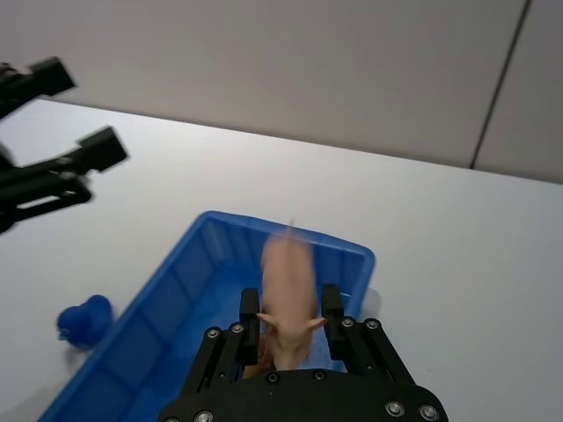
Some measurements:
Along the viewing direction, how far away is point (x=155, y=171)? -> About 54.2 cm from the camera.
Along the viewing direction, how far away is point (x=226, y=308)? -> About 35.4 cm from the camera.
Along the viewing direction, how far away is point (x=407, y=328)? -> About 32.1 cm from the camera.
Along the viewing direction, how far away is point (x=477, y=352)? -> About 29.9 cm from the camera.
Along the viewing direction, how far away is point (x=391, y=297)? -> About 34.5 cm from the camera.
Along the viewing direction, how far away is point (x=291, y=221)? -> About 43.4 cm from the camera.
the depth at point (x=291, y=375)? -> Estimated at 11.1 cm.
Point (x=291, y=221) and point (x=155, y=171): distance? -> approx 24.8 cm
